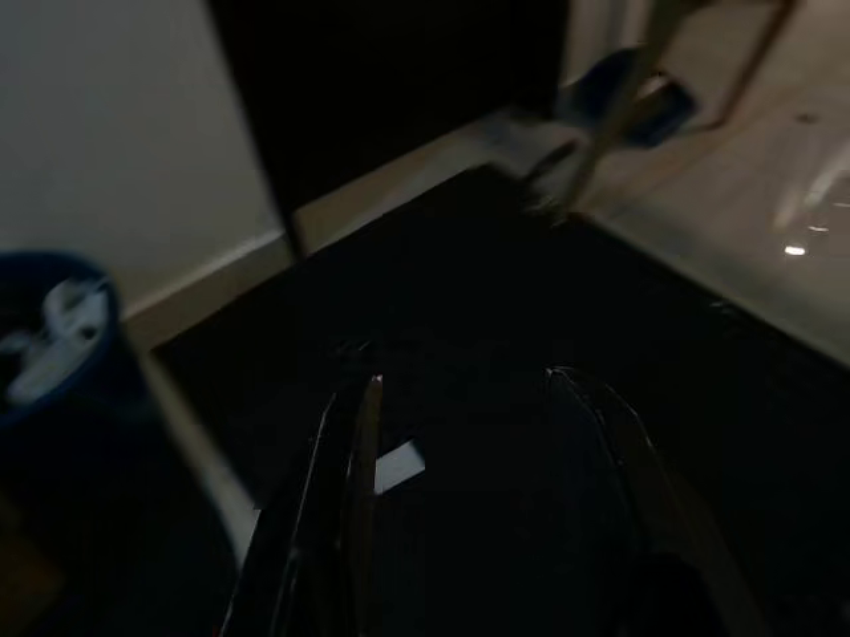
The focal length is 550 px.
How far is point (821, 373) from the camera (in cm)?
88.7
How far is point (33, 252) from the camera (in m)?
0.78
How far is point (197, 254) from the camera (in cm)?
100.0
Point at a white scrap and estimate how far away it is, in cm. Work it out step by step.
Position in the image: (399, 466)
Edges: (386, 454), (402, 482)
Size in pixels = √((402 - 386)² + (482 - 454)²) = 32 px
Actual size ≈ 4.9 cm
Depth = focal length · actual size / size in pixels = 550 · 4.9 / 32 = 84.2 cm
